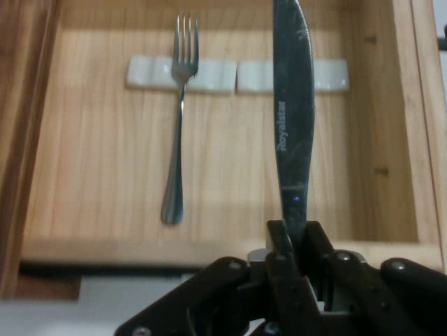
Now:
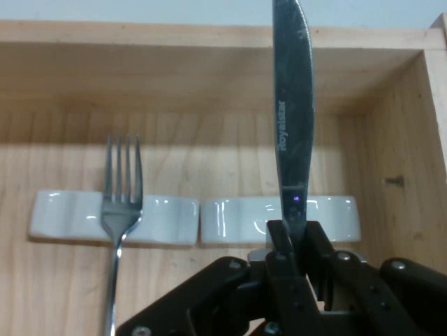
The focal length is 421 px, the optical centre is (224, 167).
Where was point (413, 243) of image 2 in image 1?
[380, 79]
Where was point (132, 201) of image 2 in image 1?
[191, 63]
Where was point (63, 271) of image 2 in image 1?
[148, 107]
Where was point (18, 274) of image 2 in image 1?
[120, 108]
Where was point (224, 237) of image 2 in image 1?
[253, 88]
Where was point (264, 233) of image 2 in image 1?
hidden
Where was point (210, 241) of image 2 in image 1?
[243, 90]
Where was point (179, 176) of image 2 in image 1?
[223, 50]
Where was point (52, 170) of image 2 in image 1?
[139, 46]
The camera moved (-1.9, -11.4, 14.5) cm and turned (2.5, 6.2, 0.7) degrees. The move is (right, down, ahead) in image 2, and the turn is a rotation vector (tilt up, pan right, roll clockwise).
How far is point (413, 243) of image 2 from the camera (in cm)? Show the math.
Same point in image 1: (380, 79)
Lens distortion: small
Without the rotation = (380, 79) rotated by (-2.5, -6.2, -0.7) degrees = (328, 99)
Shift in y = 99 - 243 = -144 px
Pixels from centre = 99 - 167 = -68 px
Depth = (focal length × move down - pixels from centre × move ahead) / shift = (421 × (-11.4) - (-68) × 14.5) / (-144) = (-4799.4 - (-986)) / (-144) = -3813.4 / (-144) = 26.5 cm
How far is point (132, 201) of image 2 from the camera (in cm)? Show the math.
Same point in image 1: (191, 63)
Lens distortion: small
Without the rotation = (191, 63) rotated by (-2.5, -6.2, -0.7) degrees = (144, 82)
Shift in y = 82 - 201 = -119 px
Pixels from centre = 82 - 167 = -85 px
Depth = (focal length × move down - pixels from centre × move ahead) / shift = (421 × (-11.4) - (-85) × 14.5) / (-119) = (-4799.4 - (-1232.5)) / (-119) = -3566.9 / (-119) = 30.0 cm
